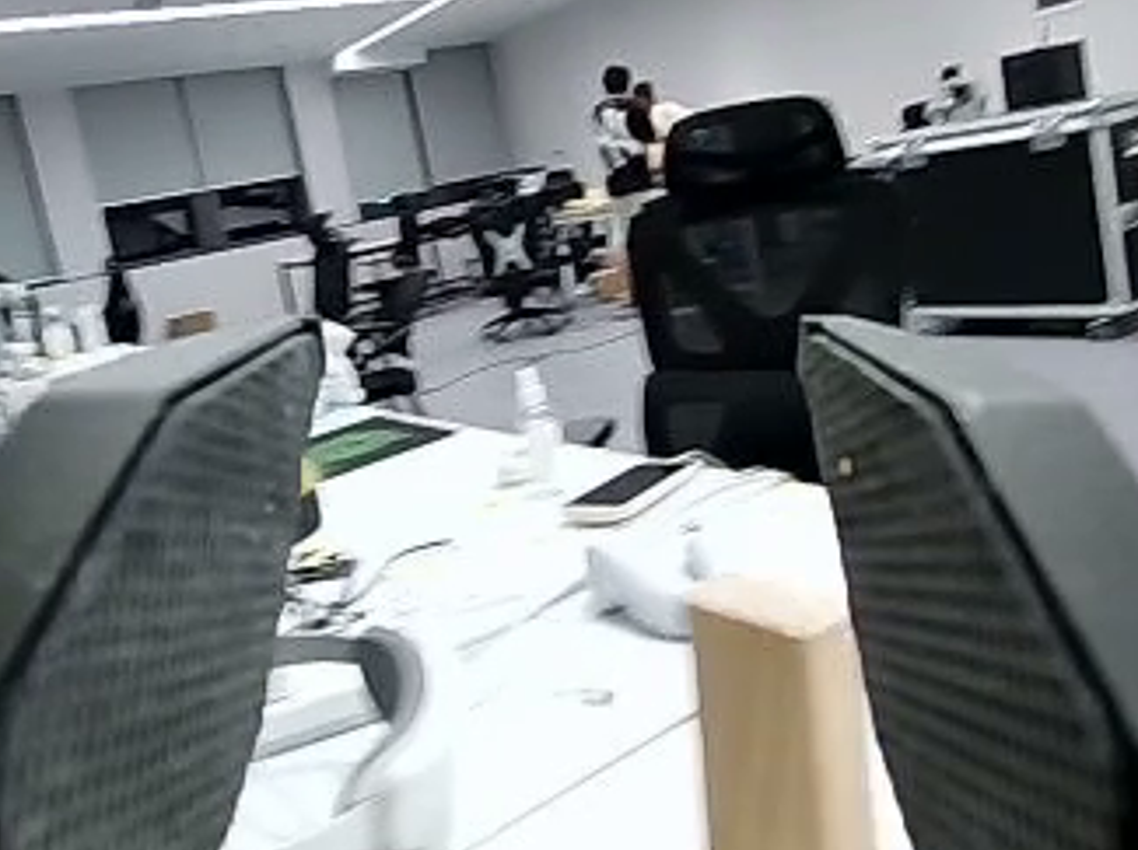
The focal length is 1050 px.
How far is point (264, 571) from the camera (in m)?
0.086
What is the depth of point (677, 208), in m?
1.864
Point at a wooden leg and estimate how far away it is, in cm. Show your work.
Position in the image: (779, 666)
Opposite edges: (710, 816), (871, 804)
Apparent span = √((871 − 710)² + (816 − 804)²) = 161 px
Physical span ≈ 3.1 cm
Depth = focal length × physical span / apparent span = 1050 × 3.1 / 161 = 20.2 cm
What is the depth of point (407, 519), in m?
1.114
